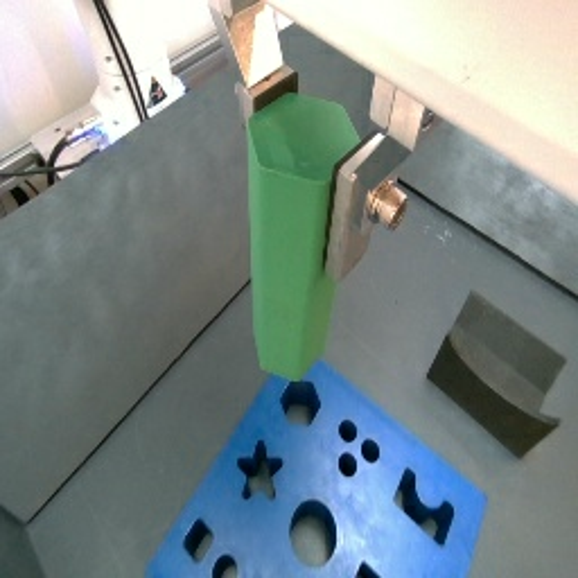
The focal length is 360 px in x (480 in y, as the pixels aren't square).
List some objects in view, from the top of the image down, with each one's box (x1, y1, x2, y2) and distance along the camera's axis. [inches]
1. dark gray curved block: [427, 294, 564, 456], 17.6 in
2. blue shape sorting board: [147, 364, 485, 578], 13.6 in

